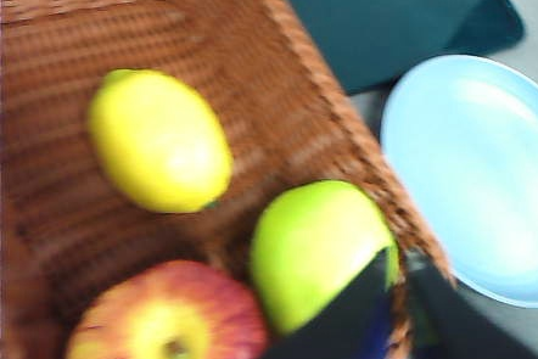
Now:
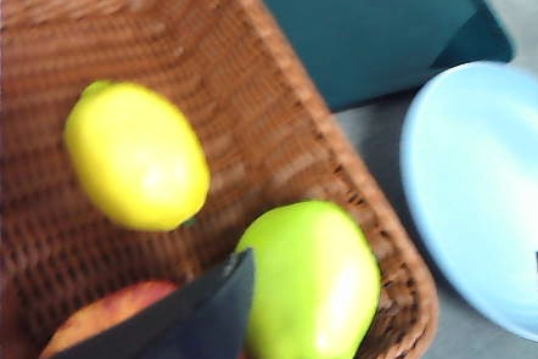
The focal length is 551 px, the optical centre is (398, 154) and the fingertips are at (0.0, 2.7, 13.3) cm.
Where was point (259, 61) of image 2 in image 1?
[276, 45]
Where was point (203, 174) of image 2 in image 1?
[225, 156]
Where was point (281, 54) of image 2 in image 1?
[297, 37]
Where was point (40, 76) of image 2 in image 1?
[61, 66]
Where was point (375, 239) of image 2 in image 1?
[392, 216]
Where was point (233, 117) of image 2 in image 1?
[251, 101]
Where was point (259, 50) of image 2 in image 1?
[276, 34]
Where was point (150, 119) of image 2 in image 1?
[173, 104]
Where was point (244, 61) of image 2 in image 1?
[260, 46]
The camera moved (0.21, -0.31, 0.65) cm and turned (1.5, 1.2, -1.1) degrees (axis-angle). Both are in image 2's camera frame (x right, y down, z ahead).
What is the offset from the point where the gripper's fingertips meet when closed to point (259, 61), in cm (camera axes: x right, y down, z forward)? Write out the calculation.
Match in image 1: (276, 45)
Lens distortion: small
With the camera's turn undone = (276, 45) rotated by (-1.5, -1.2, 1.1) degrees = (266, 57)
Shift in x = 266 - 259 = 7 px, too small to triangulate
Depth ~ 31.7 cm
Right of the camera = (x - centre x) * depth / focal length = (259 - 398) * 31.7 / 551 = -8.0 cm
Down from the camera = (y - centre y) * depth / focal length = (61 - 154) * 31.7 / 551 = -5.4 cm
From the fingertips = (right, down, depth) - fingertips = (-8.0, -5.4, 31.7) - (0.0, 2.7, 13.3) = (-8.0, -8.1, 18.4) cm
Between the fingers? no
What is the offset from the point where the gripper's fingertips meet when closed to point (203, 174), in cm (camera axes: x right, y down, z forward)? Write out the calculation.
Match in image 1: (225, 156)
Lens distortion: small
With the camera's turn undone = (225, 156) rotated by (-1.5, -1.2, 1.1) degrees = (212, 167)
Shift in x = 212 - 203 = 9 px, too small to triangulate
Depth ~ 26.8 cm
Right of the camera = (x - centre x) * depth / focal length = (203 - 398) * 26.8 / 551 = -9.5 cm
Down from the camera = (y - centre y) * depth / focal length = (174 - 154) * 26.8 / 551 = 1.0 cm
From the fingertips = (right, down, depth) - fingertips = (-9.5, 1.0, 26.8) - (0.0, 2.7, 13.3) = (-9.5, -1.7, 13.5) cm
Between the fingers? no
